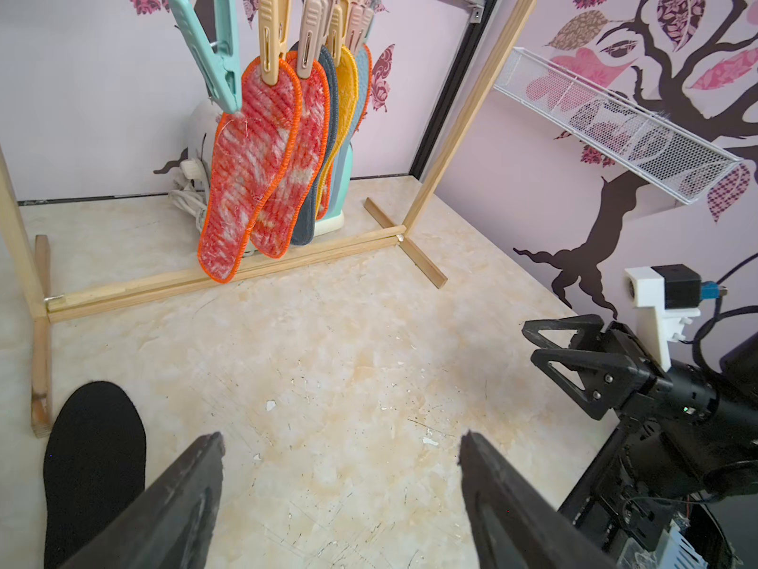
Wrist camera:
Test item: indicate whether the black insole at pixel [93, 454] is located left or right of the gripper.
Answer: left
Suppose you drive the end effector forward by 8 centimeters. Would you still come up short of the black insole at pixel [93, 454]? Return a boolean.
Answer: true
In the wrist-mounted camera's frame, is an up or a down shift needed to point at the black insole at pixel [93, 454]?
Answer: down
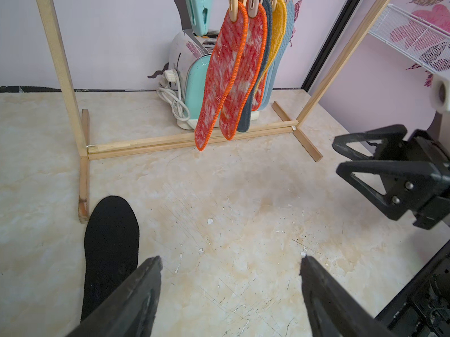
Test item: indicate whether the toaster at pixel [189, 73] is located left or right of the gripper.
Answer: left
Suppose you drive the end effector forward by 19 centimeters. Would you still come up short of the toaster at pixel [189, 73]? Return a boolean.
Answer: true
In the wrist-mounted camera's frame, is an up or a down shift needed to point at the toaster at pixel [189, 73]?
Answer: up
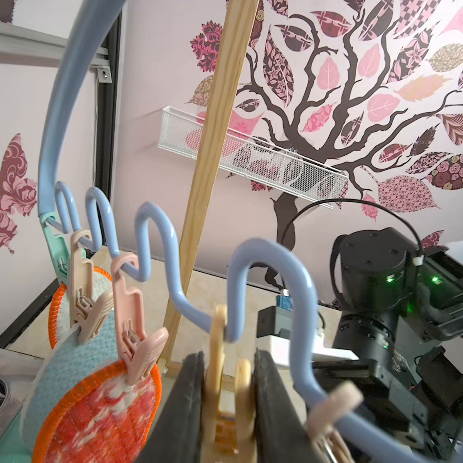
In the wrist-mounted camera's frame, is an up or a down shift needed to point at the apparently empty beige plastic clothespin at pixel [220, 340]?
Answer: up
